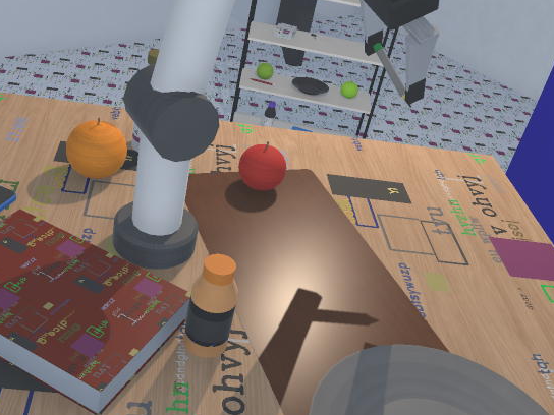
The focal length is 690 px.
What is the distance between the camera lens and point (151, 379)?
25.03 inches

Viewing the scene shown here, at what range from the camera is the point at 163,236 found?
29.88 inches

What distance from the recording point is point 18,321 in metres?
0.615

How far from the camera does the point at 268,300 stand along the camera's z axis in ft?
2.493

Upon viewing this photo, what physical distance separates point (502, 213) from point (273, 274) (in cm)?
40.1

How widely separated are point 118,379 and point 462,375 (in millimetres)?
338

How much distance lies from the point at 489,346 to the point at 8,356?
0.499 m

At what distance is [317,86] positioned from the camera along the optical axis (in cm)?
284.6

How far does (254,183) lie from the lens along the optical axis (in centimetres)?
91.5

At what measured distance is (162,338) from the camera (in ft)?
2.194

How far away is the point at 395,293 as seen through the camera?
81.6 centimetres

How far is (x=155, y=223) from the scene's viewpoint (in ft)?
2.457

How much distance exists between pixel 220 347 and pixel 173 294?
7.1 cm

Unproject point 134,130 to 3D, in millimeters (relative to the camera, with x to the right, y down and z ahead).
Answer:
(-198, -107, 952)

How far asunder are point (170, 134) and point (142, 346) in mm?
204

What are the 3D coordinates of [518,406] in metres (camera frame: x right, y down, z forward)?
(0.230, 0.190, 0.683)

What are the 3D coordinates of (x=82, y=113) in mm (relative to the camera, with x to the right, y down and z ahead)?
(-293, -142, 1024)
